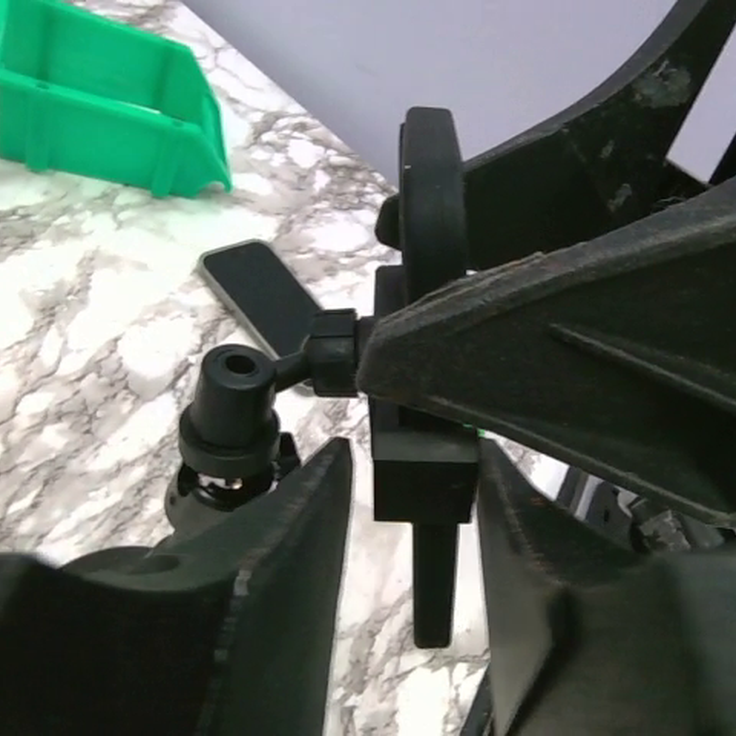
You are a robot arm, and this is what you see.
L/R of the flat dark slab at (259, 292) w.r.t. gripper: Left
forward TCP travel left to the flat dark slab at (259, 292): 0.297 m
